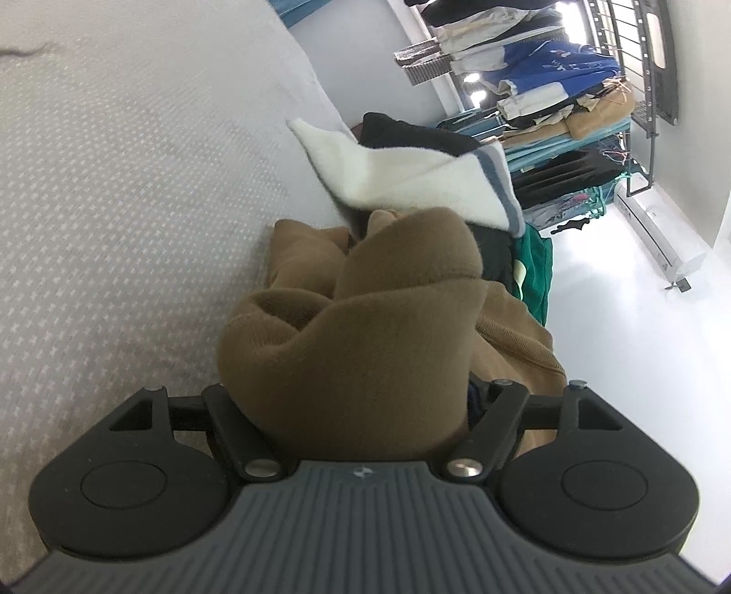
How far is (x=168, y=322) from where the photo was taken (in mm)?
139

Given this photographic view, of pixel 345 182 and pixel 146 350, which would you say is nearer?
pixel 146 350

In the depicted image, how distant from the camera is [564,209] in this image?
1.533 m

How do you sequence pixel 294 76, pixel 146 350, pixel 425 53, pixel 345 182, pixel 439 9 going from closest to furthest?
pixel 146 350
pixel 345 182
pixel 294 76
pixel 439 9
pixel 425 53

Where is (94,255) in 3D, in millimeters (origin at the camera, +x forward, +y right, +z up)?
(106, -111, 12)

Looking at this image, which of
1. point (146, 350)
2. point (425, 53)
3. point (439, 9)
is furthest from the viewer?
point (425, 53)

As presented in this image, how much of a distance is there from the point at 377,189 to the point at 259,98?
17.7 centimetres

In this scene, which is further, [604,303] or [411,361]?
[604,303]

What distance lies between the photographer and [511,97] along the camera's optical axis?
102.4 cm

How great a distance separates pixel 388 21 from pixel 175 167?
2.047 metres

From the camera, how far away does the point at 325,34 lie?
1609 millimetres

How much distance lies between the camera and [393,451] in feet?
0.228

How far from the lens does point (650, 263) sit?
1623mm

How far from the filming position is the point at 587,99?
1065mm

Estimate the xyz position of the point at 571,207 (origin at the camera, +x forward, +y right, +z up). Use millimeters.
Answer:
(1531, 1057, 409)

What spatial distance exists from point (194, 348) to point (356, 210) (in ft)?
0.989

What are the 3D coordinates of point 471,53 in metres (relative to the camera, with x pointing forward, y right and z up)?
(1.234, 0.462, 1.047)

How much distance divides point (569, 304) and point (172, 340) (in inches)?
83.53

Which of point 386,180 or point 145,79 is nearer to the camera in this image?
point 145,79

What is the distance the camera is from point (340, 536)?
1.73 inches

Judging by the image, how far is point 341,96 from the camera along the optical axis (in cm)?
193.4

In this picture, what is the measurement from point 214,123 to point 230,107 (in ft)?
0.153

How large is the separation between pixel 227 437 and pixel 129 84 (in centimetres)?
22.0
